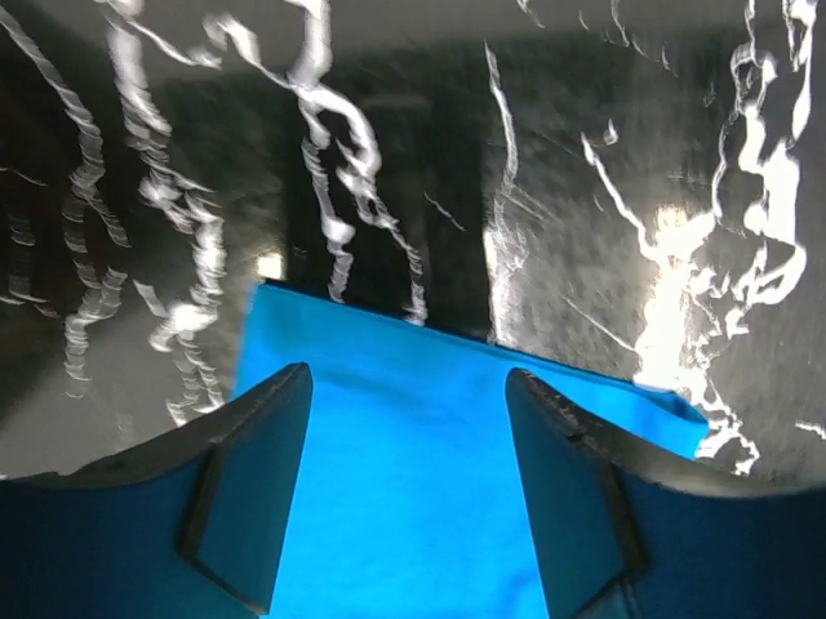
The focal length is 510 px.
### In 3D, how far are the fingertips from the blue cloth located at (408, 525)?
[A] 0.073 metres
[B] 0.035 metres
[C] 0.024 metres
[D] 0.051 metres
A

